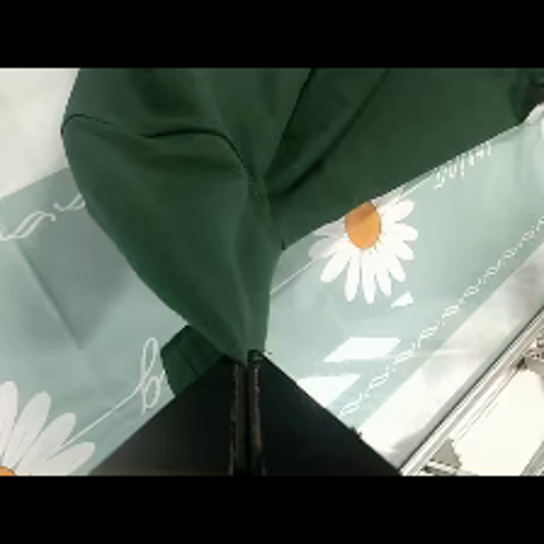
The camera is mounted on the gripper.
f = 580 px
(1) Now find how far the surface at (112, 387) is from the surface at (486, 312). (in inches) A rough figure will do.
Solution: roughly 14 inches
(2) Is it the surface at (299, 358) or the surface at (513, 159) that's closer to the camera?
Solution: the surface at (299, 358)
(3) What's the z-distance of the surface at (343, 331) from the camera (inches)? A rough figure will do.
Solution: roughly 17 inches
